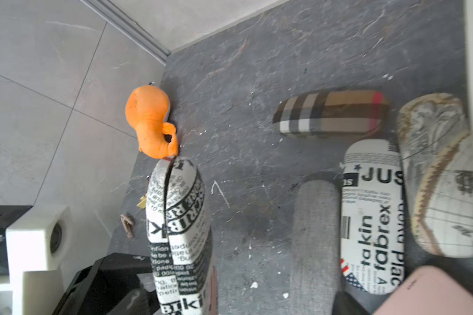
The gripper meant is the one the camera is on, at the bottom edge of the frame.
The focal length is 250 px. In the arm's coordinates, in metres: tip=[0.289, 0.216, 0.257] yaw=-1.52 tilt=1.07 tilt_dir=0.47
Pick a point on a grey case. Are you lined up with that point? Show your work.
Grey case: pixel (315, 238)
Where the gripper would land if lowered vertically: (378, 298)
Gap right in the picture ~ -0.049 m
Gap up in the picture ~ 0.059 m
Picture right, in the arm's axes = (cos(yaw), sin(yaw)) = (cos(-1.52), sin(-1.52)) = (0.051, -0.999)
Picture up, in the arm's axes = (-sin(yaw), cos(yaw)) = (0.999, 0.051)
Move = gap right * picture right + gap up * picture up = -0.049 * (0.051, -0.999) + 0.059 * (0.999, 0.051) = (0.056, 0.052) m
Target = tip + move = (0.289, 0.216) + (0.056, 0.052) = (0.345, 0.268) m
Length of the move = sqrt(0.056**2 + 0.052**2) = 0.076 m
Lined up (within 0.02 m)? 0.076 >= 0.02, so no
